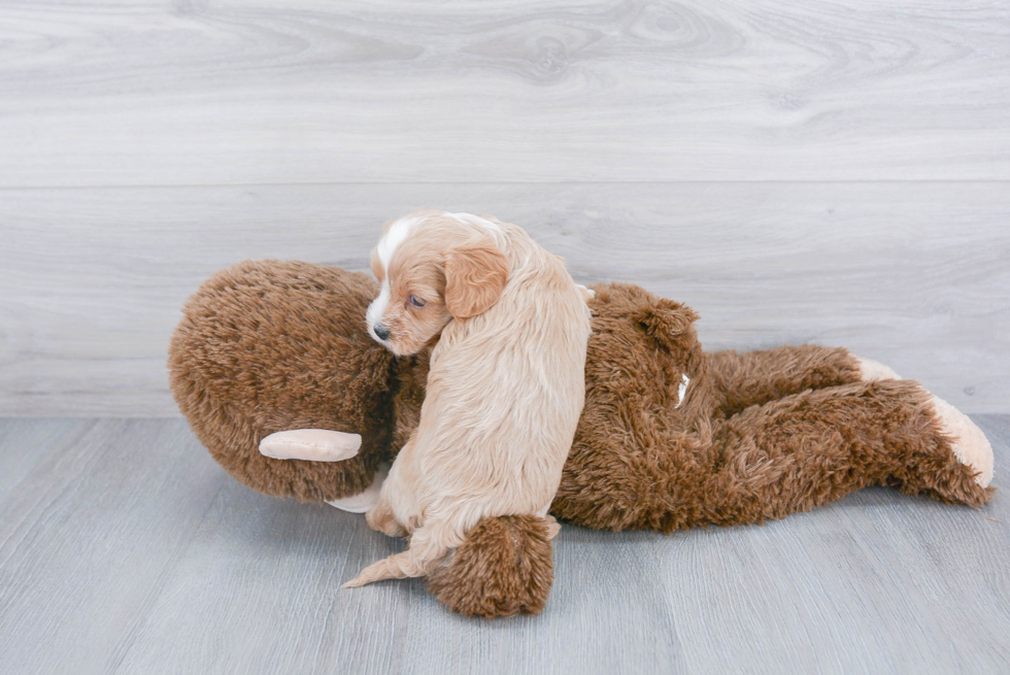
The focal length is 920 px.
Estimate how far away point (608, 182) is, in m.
0.826
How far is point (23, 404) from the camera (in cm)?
93.4
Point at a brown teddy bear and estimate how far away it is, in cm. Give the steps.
Pixel: (620, 446)
Endpoints: (175, 384), (991, 465)
Size in the image = √((991 − 175)² + (465 − 384)²) = 820 px
Actual size ≈ 64.0 cm
Distance from the camera = focal length × actual size / size in the image = 920 × 64.0 / 820 = 71.8 cm
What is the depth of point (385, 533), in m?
0.714
